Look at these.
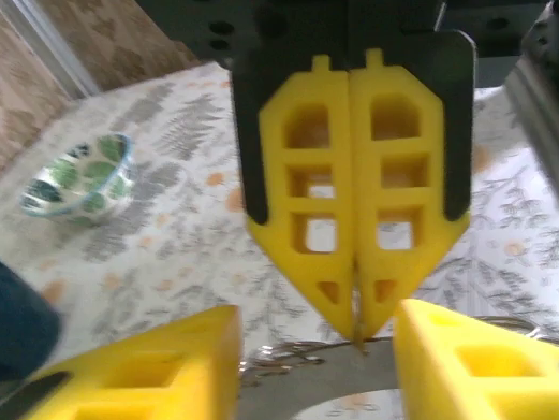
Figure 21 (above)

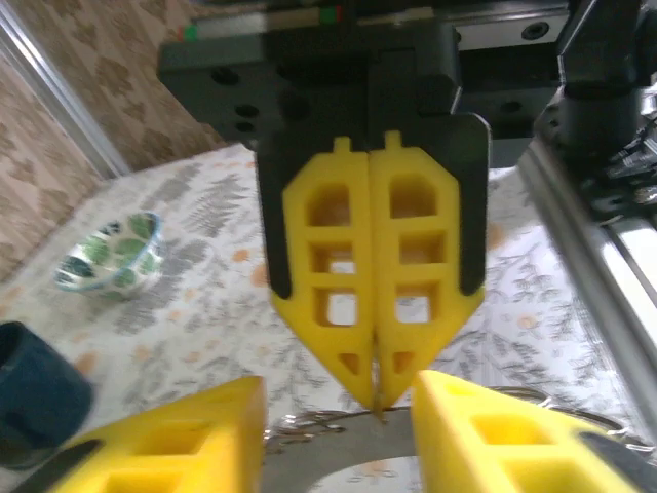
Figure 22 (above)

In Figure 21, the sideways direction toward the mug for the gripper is left.
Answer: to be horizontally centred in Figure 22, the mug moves right.
